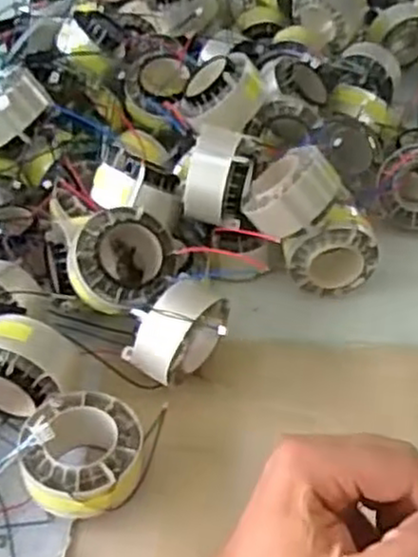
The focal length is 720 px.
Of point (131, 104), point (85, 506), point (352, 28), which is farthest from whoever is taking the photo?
point (352, 28)

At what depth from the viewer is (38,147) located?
0.577 meters

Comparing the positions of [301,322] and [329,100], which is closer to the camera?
[301,322]

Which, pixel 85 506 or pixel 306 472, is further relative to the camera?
pixel 85 506

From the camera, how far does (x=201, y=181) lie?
1.610 feet

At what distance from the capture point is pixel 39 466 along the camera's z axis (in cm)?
39.1

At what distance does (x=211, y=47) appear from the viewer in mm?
720

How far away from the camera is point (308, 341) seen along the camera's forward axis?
511 mm

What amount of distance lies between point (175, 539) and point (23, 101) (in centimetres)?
32.7

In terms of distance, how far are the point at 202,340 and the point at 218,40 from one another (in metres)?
0.385

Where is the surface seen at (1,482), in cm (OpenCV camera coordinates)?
(-12.1, 12.0, 42.7)

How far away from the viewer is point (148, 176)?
0.506 metres

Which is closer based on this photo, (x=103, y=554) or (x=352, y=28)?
(x=103, y=554)

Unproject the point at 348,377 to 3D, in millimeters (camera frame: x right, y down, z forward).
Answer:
(96, 68, 489)

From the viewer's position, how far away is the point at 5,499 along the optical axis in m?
0.423

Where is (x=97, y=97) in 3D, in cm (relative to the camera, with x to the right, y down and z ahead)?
(-9.5, -15.5, 62.8)

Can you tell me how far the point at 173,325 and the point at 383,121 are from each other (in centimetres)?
31.3

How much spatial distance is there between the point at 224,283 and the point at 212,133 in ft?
0.362

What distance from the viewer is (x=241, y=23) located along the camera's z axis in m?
0.750

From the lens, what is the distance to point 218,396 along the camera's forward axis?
477 mm

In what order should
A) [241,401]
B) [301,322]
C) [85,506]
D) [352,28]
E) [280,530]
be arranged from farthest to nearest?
[352,28] > [301,322] > [241,401] > [85,506] > [280,530]

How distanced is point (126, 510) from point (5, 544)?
68 millimetres

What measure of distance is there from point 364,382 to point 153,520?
170 mm
